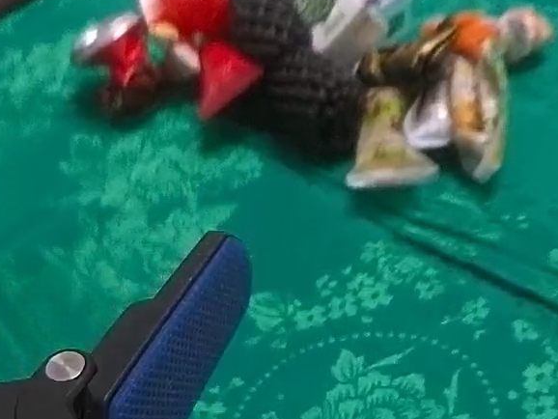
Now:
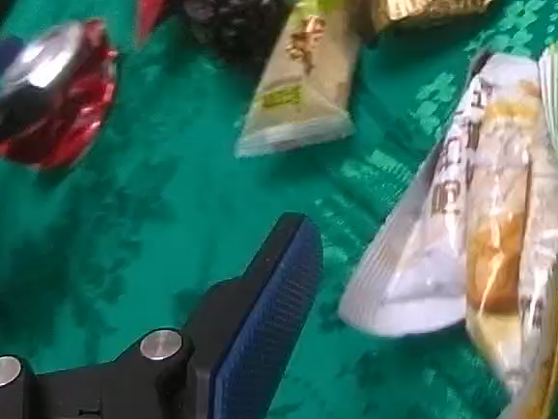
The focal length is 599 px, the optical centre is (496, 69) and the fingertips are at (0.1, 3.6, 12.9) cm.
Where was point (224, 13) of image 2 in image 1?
[333, 97]
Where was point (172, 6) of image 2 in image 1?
[248, 91]
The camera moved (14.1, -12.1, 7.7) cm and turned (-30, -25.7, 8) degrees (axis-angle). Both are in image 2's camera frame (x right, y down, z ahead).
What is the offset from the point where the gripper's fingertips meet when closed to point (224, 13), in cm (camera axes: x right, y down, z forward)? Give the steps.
In image 1: (333, 97)
Lens distortion: significant, but it mostly cancels in the depth
Corrected for the turn = (333, 97) rotated by (30, 25.7, -8) degrees = (591, -237)
Shift in x = 591 − 224 = 367 px
Pixels from centre = 591 − 496 = 95 px
Depth = (focal length × move right − pixels from centre × move ahead) ÷ shift = (599 × 14.1 − 95 × 7.7) ÷ 367 = (8445.9 − 731.5) ÷ 367 = 7714.4 ÷ 367 = 21.0 cm
Right of the camera ≈ -10.3 cm
Down from the camera ≈ -2.2 cm
From the fingertips = (right, down, depth) − fingertips = (-10.3, -2.2, 21.0) − (0.1, 3.6, 12.9) = (-10.4, -5.8, 8.1) cm
Is that point where the fingertips would close? no
